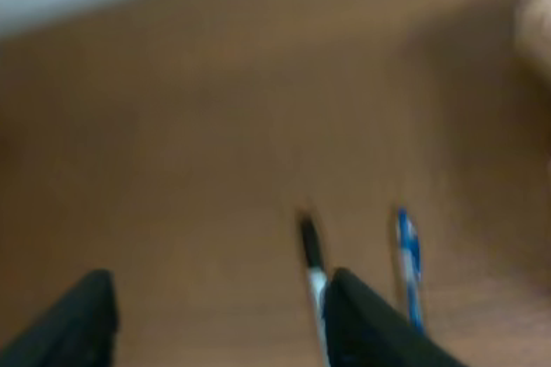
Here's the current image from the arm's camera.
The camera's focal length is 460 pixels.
forward reach from the jaw tips to the blue pen at pixel 410,243 = 222 millimetres
the blue pen at pixel 410,243 horizontal offset from tool tip = right by 149 millimetres
